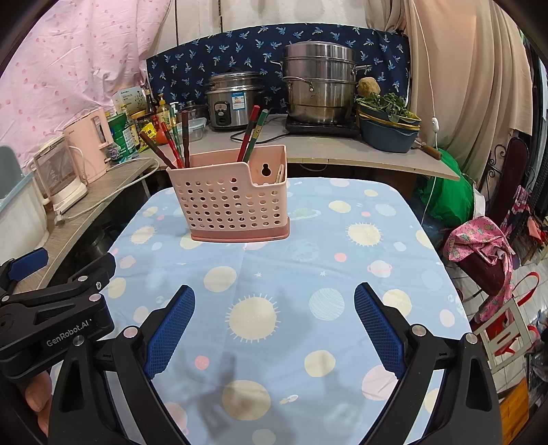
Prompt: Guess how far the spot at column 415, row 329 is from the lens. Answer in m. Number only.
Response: 0.061

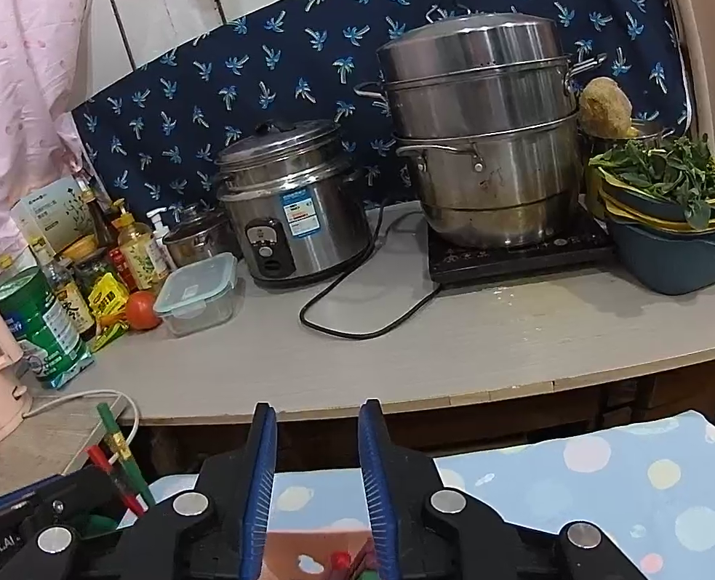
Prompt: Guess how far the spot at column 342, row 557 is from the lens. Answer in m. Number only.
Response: 0.236

